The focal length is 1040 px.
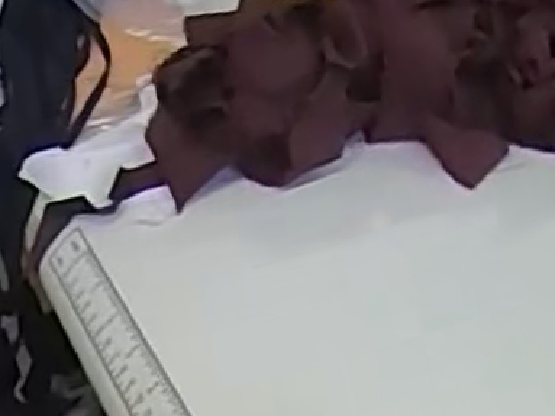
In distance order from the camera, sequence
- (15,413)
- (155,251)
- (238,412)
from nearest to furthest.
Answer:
(155,251) < (238,412) < (15,413)

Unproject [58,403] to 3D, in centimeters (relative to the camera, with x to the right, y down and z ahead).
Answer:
(-28.6, 25.6, 133.8)

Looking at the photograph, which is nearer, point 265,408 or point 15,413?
point 265,408

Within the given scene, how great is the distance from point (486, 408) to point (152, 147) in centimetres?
24.6

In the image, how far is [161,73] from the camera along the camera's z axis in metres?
0.568

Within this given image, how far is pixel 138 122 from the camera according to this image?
569mm

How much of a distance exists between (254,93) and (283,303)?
0.113 metres

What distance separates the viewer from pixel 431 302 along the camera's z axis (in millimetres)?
574

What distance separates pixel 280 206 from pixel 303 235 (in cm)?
2.0

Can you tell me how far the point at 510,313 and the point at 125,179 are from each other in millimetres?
224

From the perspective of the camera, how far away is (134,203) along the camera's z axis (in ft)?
1.797

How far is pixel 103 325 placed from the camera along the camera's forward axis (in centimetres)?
49.3

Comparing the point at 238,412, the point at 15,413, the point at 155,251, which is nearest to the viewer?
the point at 155,251

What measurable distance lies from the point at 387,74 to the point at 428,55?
0.080 ft

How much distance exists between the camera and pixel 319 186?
1.829 feet

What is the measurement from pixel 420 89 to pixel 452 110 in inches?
0.93

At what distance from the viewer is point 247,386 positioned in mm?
584

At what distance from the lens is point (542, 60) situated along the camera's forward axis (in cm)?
55.3

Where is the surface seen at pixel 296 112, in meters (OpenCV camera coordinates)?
(0.009, -0.050, 0.552)

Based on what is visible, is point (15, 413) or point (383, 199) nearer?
point (383, 199)

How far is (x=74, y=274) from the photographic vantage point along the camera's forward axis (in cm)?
52.8

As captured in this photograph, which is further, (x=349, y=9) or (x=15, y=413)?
(x=15, y=413)

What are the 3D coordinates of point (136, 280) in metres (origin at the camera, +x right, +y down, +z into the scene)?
(-0.074, 0.038, 0.543)
